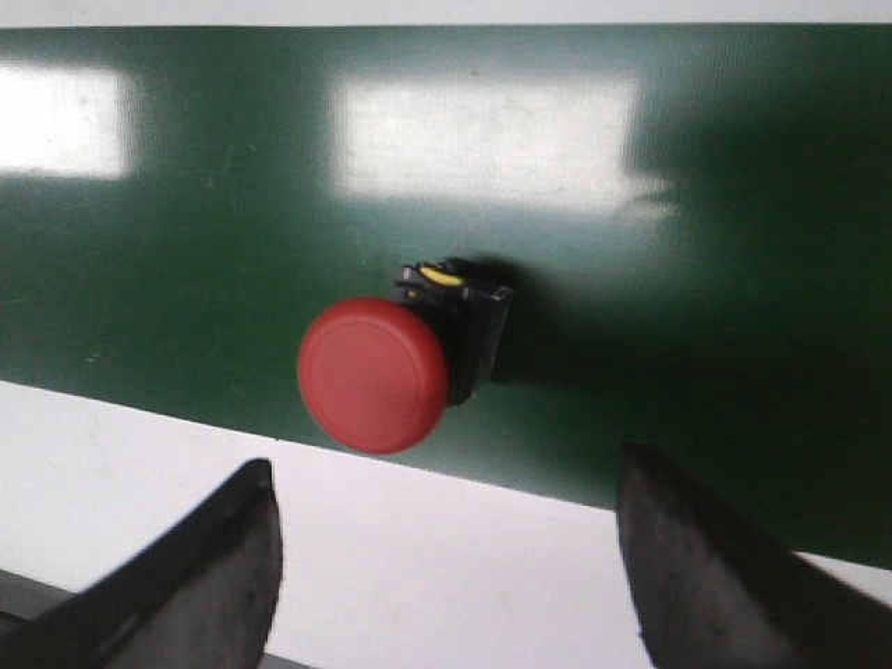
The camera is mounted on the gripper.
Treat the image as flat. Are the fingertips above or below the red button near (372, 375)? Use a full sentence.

In the image, the fingertips are below the red button near (372, 375).

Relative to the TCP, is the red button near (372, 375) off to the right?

No

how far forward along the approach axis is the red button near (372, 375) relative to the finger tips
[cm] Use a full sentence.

The gripper's remaining advance to be level with the red button near (372, 375) is 5.6 cm.

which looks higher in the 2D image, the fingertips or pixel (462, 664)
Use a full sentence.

In the 2D image, the fingertips appear higher than pixel (462, 664).

